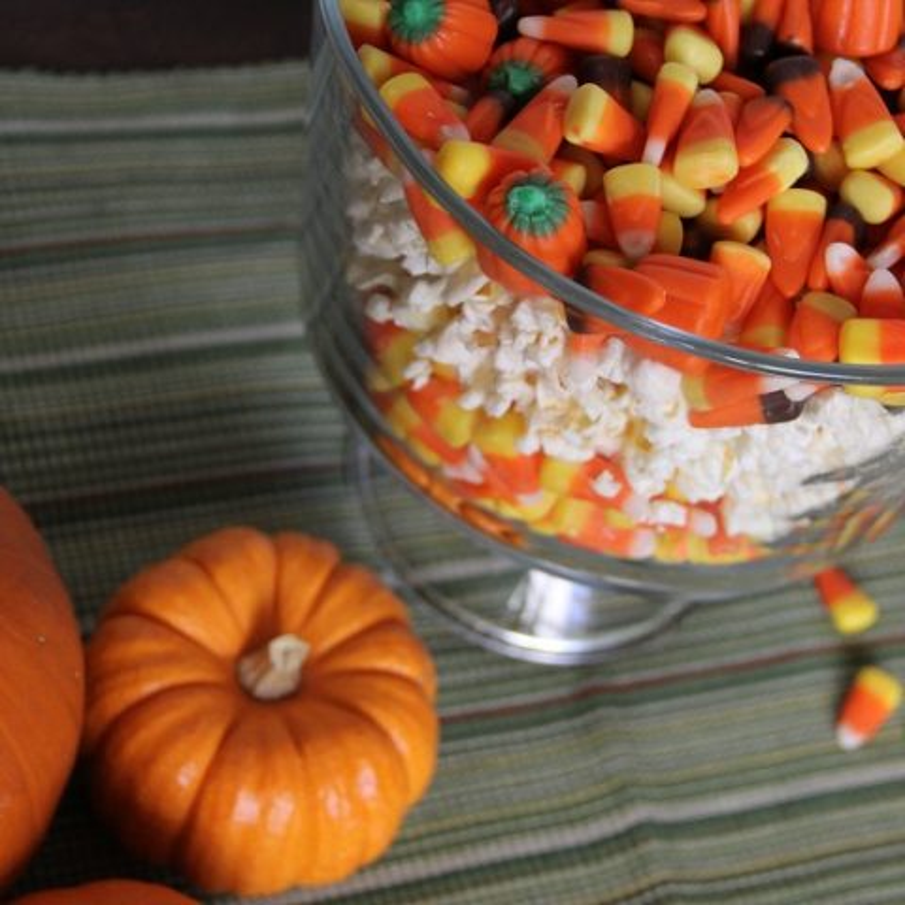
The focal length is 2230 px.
the orange and white candy corn at (x=583, y=31) length estimate ... 0.024 metres.
the orange and white candy corn at (x=583, y=31)–the glass pedestal base at (x=496, y=579) distance ... 0.149 metres.
the scattered candy at (x=845, y=602) depth (from camera) ... 0.552 metres.
the scattered candy at (x=845, y=602) aperture needed ... 0.010 metres.
the orange pumpkin at (x=259, y=713) to the pumpkin stem at (x=274, y=668) dist ... 0.010 metres.
the green candy stem at (x=536, y=206) width (real) ... 0.012 metres.
